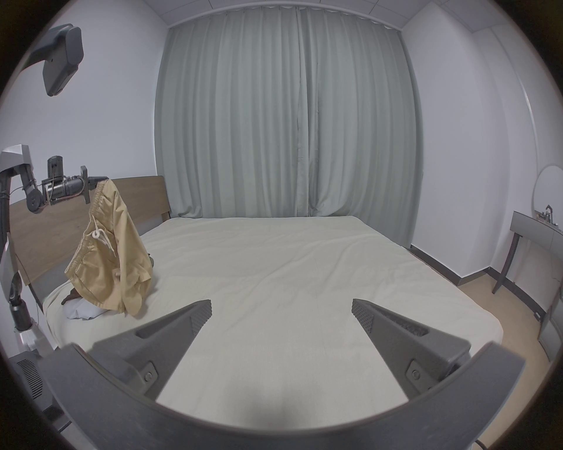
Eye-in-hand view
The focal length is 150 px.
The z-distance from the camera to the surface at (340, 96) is 1.09 metres.
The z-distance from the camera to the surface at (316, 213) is 1.47 metres.
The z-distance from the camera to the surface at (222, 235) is 1.02 metres.
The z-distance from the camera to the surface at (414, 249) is 1.41 metres.
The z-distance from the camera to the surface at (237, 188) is 1.45 metres.
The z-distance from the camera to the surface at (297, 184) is 1.38 metres.
